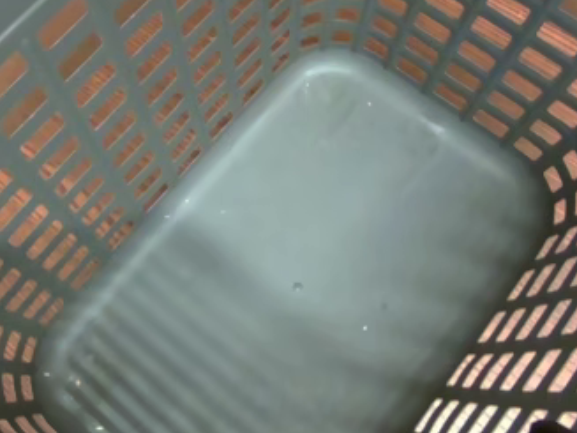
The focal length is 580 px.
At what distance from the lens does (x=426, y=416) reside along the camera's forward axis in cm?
35.0

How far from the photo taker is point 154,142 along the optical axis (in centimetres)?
32.1

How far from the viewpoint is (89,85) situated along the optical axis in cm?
24.5

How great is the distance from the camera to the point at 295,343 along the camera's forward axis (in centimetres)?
36.5

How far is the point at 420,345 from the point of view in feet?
1.213

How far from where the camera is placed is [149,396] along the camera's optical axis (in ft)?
1.142

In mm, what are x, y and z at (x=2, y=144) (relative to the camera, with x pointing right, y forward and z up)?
(-113, 218, 29)

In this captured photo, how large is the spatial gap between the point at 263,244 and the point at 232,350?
0.073 meters

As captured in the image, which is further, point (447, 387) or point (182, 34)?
point (447, 387)

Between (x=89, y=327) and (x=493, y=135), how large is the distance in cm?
29.9

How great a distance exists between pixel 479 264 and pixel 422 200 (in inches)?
2.19

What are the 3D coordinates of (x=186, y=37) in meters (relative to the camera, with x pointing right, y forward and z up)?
(-0.050, 0.281, 0.087)

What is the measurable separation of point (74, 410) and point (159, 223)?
5.14 inches

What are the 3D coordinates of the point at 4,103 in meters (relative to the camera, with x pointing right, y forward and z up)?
(-0.105, 0.204, 0.042)

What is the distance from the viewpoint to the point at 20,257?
10.75 inches

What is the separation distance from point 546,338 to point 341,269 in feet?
0.429

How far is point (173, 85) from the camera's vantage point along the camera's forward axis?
29.7 cm

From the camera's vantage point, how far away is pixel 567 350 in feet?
0.878

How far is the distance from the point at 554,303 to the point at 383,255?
0.354 ft

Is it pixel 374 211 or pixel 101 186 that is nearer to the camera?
pixel 101 186
